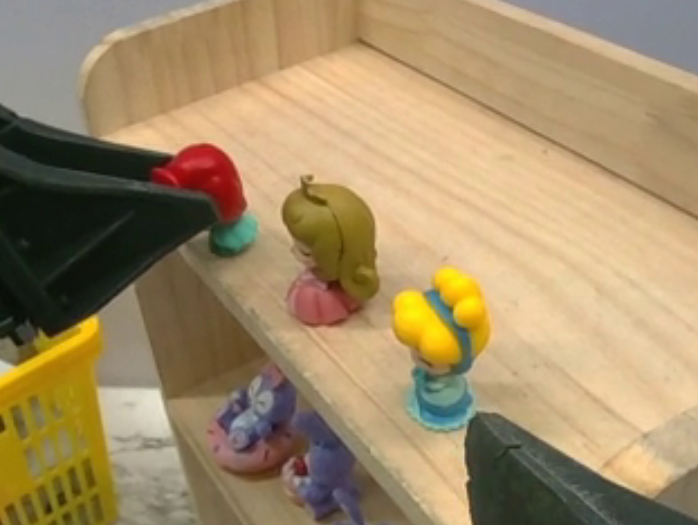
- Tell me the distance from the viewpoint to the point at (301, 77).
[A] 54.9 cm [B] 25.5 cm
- [A]
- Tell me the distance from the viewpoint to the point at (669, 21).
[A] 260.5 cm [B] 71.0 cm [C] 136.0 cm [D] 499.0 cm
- [B]
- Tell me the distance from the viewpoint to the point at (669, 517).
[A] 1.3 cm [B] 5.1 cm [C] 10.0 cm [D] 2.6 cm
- [C]
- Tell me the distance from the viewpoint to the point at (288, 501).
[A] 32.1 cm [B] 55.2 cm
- [B]
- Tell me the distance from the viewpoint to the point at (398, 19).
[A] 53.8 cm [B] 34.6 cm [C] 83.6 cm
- [A]
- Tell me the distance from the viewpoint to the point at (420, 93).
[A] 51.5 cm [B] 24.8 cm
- [A]
